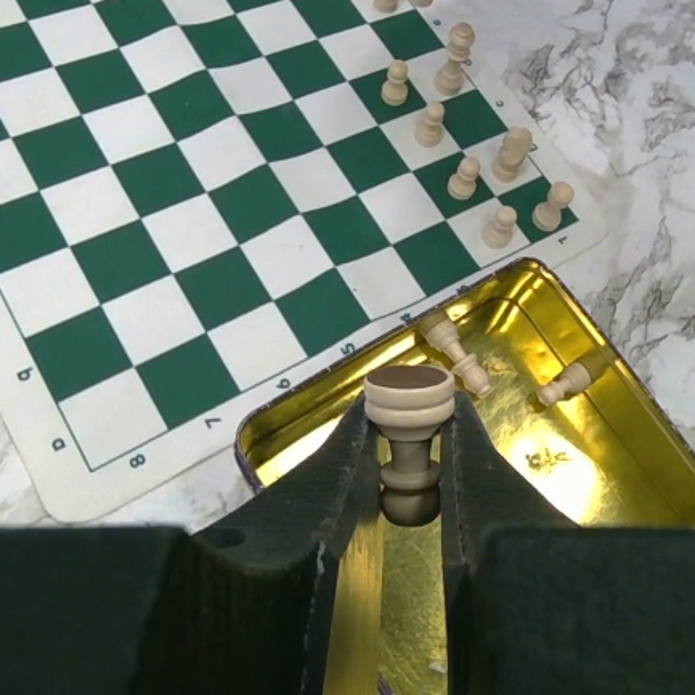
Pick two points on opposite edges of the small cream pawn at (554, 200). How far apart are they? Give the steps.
True size ≈ 3.2 cm
Opposite edges: (541, 229), (564, 181)
Size in pixels = √((564 - 541)² + (229 - 181)²) = 53 px
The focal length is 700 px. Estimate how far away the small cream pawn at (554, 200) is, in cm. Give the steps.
Distance from the camera = focal length × true size / size in pixels = 700 × 3.2 / 53 = 42.3 cm
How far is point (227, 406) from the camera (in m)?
0.334
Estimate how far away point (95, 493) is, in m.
0.307
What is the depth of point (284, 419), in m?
0.314
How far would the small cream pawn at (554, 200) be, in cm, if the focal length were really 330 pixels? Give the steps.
Distance from the camera = focal length × true size / size in pixels = 330 × 3.2 / 53 = 19.9 cm
